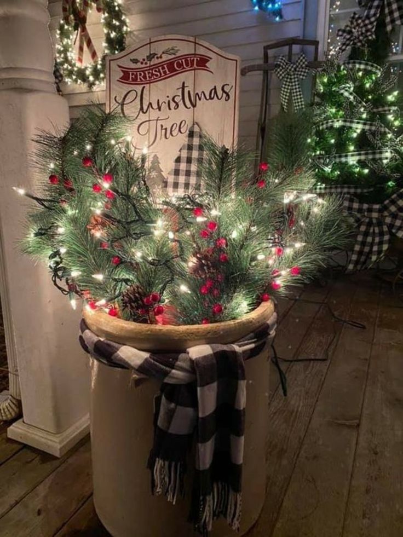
What's the camera's distance to the buffalo plaid scarf? Report lengths in cm.
123 cm

At what distance from the camera does the black and white plaid bow at 292,80 appear? Report lengths in cm.
348 cm

At what distance from the camera does point 177,7 appear? Report lengths in cm.
392 cm

Work out how far the pine cone at 133,299 is from the camera's viewpoint. Report lengths in cm.
129 cm

Please tell me the depth of the garland with lights at 177,230 as seen from the camera. Report lengths in cm.
134 cm

